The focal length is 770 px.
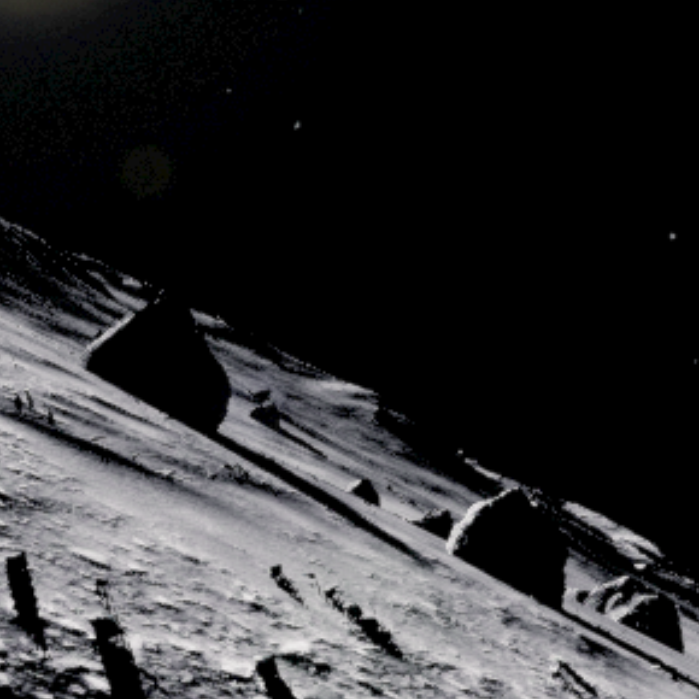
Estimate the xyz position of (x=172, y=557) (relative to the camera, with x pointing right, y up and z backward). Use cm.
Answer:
(-51, -58, -217)

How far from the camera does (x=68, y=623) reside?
1417 mm

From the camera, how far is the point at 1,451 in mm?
2364

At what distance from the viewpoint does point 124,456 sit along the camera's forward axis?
3.52 meters

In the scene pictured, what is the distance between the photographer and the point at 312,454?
35.6m

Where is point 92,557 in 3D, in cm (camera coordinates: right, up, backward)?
(-63, -50, -182)

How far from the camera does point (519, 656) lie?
3493 mm

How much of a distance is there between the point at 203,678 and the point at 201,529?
1299mm

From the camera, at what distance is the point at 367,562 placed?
403 cm

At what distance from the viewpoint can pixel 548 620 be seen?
5.33 metres

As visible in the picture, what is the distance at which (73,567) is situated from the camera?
5.56 feet

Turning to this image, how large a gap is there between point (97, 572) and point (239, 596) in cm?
51

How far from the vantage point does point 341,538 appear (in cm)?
438

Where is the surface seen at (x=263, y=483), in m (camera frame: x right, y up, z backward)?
(-0.60, -0.86, -5.10)

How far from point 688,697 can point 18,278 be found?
1883 inches
